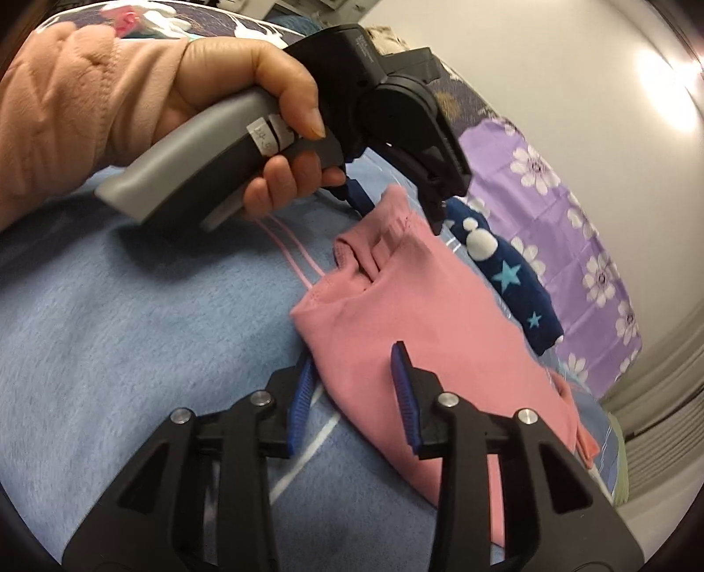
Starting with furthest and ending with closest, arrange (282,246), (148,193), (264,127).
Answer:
(282,246) > (264,127) > (148,193)

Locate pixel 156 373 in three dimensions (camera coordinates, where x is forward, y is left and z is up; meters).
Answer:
(0.071, 0.067, -0.033)

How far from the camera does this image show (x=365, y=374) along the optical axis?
114 mm

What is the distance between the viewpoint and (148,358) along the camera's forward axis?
0.236 ft

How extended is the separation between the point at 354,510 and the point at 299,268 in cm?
12.1

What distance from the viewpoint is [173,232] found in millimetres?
85

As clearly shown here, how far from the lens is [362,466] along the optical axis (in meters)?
0.090

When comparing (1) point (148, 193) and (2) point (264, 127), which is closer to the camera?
(1) point (148, 193)

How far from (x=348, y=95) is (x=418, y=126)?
1.49 inches

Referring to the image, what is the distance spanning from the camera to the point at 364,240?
17.5 centimetres

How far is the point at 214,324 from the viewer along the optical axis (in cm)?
9.7

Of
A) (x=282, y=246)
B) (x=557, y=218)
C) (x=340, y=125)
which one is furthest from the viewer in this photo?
(x=557, y=218)

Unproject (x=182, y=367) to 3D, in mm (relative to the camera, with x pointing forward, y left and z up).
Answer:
(79, 61, -32)

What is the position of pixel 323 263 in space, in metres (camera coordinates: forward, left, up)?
(0.159, 0.017, 0.009)

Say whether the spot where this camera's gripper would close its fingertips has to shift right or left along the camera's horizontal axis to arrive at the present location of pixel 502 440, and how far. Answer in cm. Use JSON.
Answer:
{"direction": "right", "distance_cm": 4.3}

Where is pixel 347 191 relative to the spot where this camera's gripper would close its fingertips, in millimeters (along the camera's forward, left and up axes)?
(83, 5, 108)

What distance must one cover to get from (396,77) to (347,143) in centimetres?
4.5

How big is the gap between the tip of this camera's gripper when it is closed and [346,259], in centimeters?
5.6

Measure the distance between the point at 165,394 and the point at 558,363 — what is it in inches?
40.49

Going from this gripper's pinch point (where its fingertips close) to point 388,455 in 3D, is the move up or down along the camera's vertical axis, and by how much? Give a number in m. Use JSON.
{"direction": "down", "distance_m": 0.038}

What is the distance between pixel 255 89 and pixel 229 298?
0.304 ft

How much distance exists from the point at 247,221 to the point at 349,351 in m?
0.092

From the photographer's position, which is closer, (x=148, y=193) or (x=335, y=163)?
(x=148, y=193)

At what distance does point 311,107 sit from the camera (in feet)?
0.317

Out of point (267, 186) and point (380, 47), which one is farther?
point (380, 47)

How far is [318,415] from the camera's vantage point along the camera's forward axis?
0.320 feet

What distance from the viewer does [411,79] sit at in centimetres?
10.2
